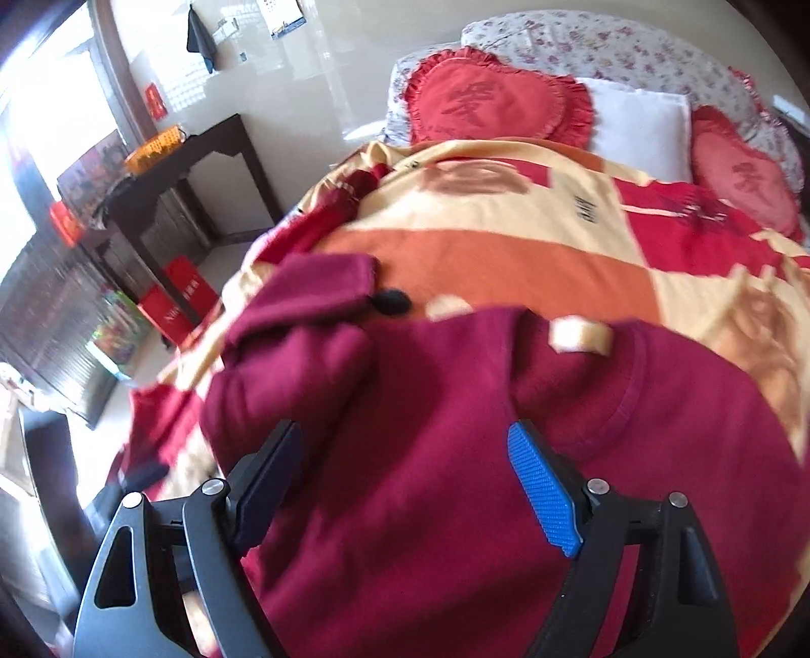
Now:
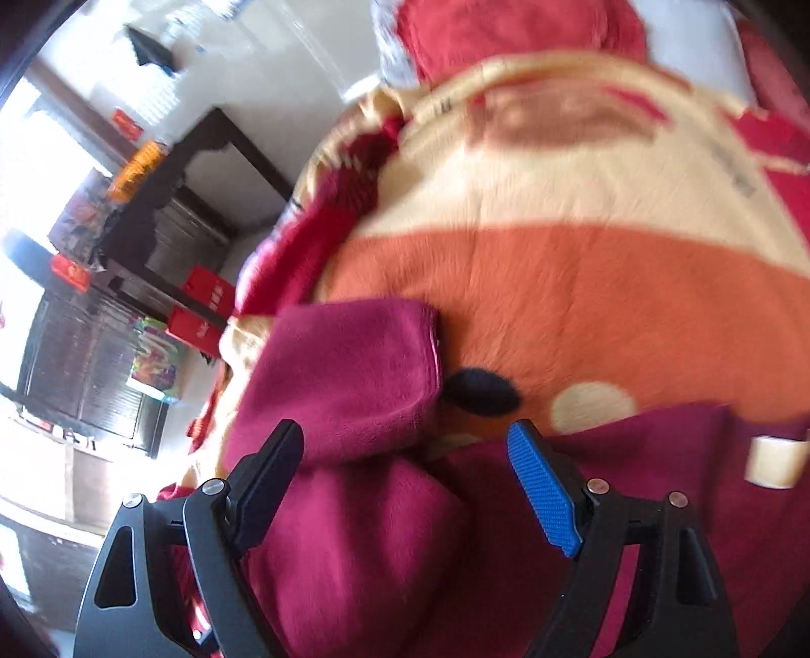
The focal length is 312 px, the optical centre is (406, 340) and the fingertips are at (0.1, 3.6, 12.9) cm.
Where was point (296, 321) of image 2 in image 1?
[299, 262]
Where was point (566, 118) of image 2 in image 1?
[477, 179]
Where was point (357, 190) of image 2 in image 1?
[346, 205]
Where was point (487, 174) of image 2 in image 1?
[423, 205]
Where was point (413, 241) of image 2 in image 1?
[373, 233]
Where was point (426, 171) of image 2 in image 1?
[390, 201]
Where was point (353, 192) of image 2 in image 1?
[344, 205]
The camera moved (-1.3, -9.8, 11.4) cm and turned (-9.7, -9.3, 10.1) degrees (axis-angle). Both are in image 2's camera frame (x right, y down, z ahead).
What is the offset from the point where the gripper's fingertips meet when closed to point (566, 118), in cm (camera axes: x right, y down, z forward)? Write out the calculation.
Match in image 1: (477, 179)
Lens distortion: too large to triangulate
Depth ≈ 13.6 cm
Right of the camera ≈ 9.8 cm
Down from the camera ≈ -13.6 cm
Offset = (right, down, depth) − fingertips = (9.8, -13.6, 13.6) − (0.1, 3.6, 12.9) = (9.7, -17.2, 0.7) cm
Between the fingers? no
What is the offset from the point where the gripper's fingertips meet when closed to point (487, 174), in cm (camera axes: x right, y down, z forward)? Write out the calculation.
Match in image 1: (423, 205)
Lens distortion: too large to triangulate
Depth ≈ 15.7 cm
Right of the camera ≈ 4.7 cm
Down from the camera ≈ -9.5 cm
Offset = (right, down, depth) − fingertips = (4.7, -9.5, 15.7) − (0.1, 3.6, 12.9) = (4.6, -13.1, 2.8) cm
Between the fingers? no
